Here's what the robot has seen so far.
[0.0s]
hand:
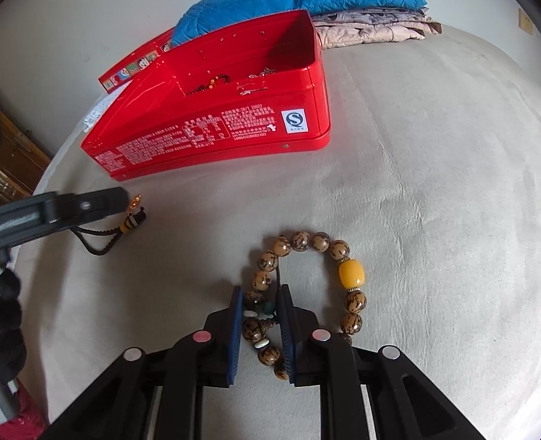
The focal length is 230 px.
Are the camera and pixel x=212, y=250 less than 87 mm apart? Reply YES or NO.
NO
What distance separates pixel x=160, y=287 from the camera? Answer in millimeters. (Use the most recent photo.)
144
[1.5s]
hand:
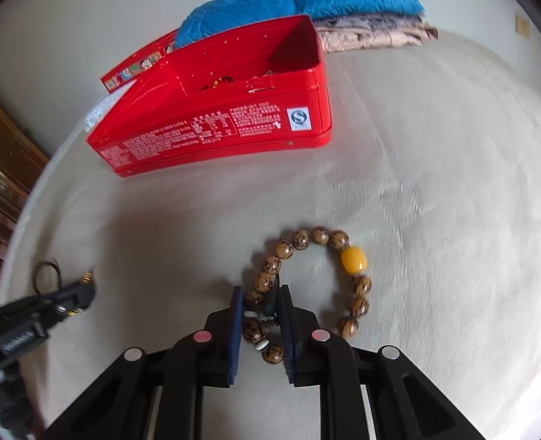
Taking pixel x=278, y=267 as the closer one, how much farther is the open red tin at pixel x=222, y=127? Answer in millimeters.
37
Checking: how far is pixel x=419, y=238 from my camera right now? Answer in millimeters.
119
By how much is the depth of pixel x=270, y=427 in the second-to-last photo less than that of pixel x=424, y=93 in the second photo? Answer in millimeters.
101
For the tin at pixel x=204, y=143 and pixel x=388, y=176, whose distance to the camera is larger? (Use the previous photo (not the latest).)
tin at pixel x=204, y=143
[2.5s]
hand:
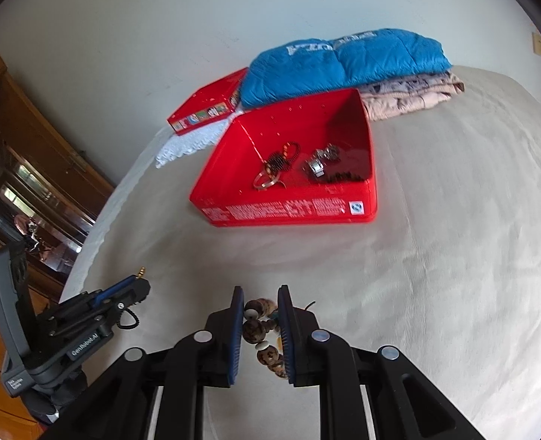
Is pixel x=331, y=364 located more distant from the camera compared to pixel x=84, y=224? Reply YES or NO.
NO
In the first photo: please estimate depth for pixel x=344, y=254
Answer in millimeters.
118
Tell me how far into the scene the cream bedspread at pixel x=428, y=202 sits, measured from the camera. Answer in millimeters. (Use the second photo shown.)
128
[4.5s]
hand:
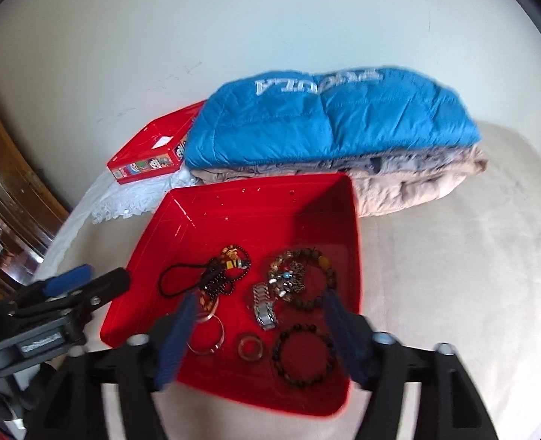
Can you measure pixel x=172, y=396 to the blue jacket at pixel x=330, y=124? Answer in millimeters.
383
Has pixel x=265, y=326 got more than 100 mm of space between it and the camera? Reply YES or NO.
YES
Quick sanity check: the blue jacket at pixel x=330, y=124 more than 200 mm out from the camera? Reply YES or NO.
YES
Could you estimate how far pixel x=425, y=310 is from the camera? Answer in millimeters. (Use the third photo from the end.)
98
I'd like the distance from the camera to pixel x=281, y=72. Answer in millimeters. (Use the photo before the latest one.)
425
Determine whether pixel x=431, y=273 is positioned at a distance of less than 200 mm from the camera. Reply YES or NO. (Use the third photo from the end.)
YES
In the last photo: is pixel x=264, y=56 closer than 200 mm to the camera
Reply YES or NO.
NO
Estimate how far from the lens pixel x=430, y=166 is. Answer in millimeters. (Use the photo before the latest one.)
262
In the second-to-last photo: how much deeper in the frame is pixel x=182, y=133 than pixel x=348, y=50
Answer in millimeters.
295
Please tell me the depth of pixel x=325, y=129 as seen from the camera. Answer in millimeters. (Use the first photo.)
155
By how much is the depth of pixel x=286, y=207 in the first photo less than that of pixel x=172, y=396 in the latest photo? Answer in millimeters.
30
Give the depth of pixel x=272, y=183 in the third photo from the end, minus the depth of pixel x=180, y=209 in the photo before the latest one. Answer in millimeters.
-265
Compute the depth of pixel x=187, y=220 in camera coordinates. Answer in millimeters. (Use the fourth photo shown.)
346
